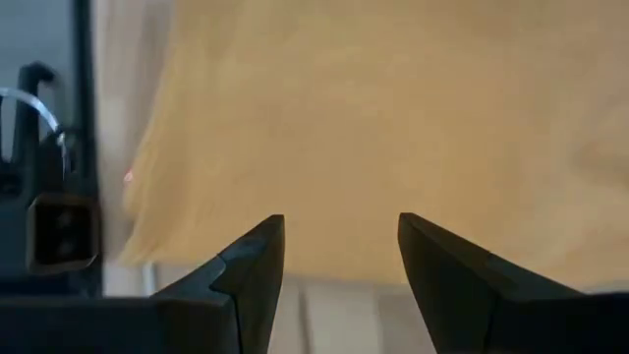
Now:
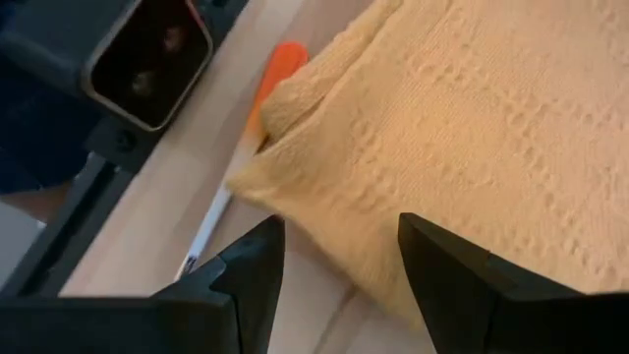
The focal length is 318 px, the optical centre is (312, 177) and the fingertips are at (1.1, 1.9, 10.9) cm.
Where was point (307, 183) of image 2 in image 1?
[164, 238]
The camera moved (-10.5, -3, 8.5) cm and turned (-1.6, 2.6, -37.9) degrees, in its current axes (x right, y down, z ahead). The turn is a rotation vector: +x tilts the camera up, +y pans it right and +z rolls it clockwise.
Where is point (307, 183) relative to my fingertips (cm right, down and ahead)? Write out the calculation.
Same point in image 1: (164, 238)
Lens distortion: small
Corrected for the turn = (164, 238) rotated by (1.6, -2.6, 37.9) degrees = (143, 120)
Parallax in x = 143 - 307 = -164 px
Pixels from centre = 143 - 312 = -169 px
Depth = (focal length × move right - pixels from centre × move ahead) / parallax = (318 × (-10.5) - (-169) × 8.5) / (-164) = (-3339 - (-1436.5)) / (-164) = -1902.5 / (-164) = 11.6 cm
Right of the camera = (x - centre x) × depth / focal length = (307 - 312) × 11.6 / 318 = -0.2 cm
Down from the camera = (y - centre y) × depth / focal length = (183 - 177) × 11.6 / 318 = 0.2 cm
Offset = (right, down, depth) - fingertips = (-0.2, 0.2, 11.6) - (1.1, 1.9, 10.9) = (-1.3, -1.7, 0.7) cm
Between the fingers? maybe
